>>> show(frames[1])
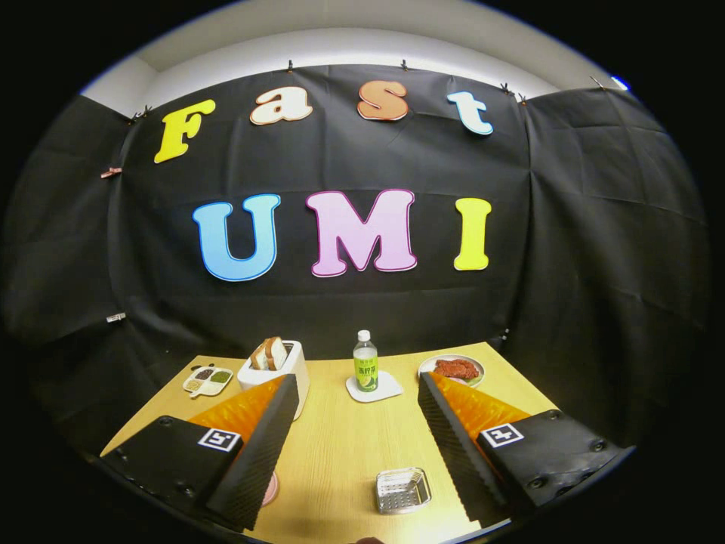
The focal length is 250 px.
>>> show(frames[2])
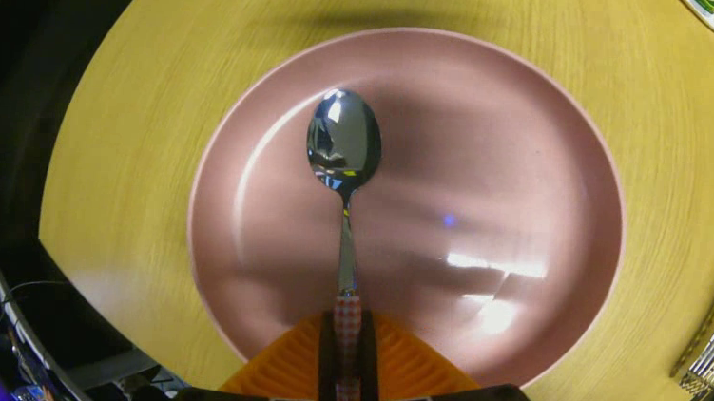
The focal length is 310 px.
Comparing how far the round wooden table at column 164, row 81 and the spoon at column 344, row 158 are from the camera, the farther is the round wooden table.
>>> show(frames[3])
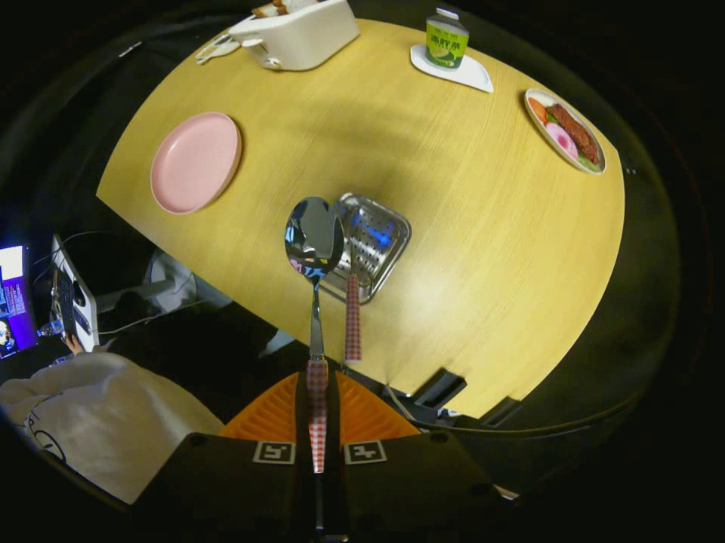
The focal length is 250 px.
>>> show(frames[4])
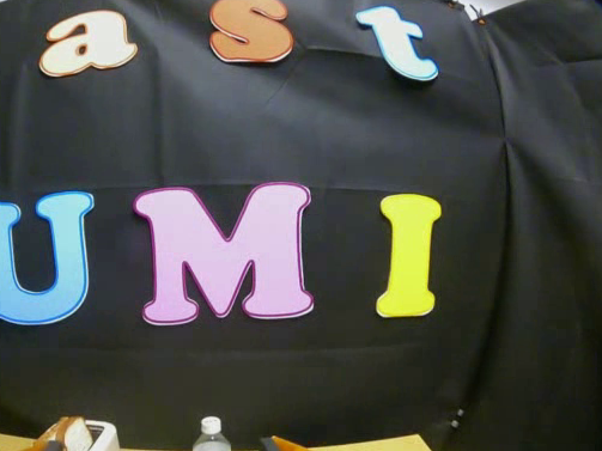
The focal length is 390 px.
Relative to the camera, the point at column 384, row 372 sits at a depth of 83.3 cm.
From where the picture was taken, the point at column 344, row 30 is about 88.2 cm away.
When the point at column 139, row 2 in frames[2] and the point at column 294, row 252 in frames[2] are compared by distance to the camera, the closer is the point at column 294, row 252 in frames[2].
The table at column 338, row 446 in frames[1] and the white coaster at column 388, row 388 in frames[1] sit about 25.1 cm from each other.
